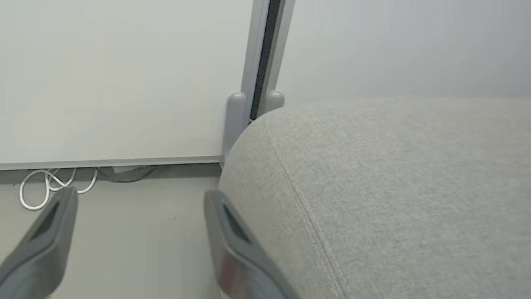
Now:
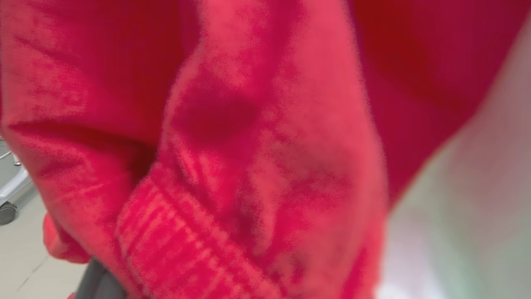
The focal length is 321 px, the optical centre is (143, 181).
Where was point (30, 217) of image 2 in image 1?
out of view
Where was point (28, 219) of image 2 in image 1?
out of view
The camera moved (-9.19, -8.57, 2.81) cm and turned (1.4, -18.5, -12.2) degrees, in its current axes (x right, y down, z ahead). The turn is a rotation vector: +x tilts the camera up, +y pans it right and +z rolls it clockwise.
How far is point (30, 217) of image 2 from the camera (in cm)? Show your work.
Same point in image 1: out of view, so can't triangulate
Depth by eye ≈ 89.1 cm
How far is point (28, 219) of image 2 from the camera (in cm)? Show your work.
Same point in image 1: out of view, so can't triangulate
Depth by eye ≈ 88.2 cm
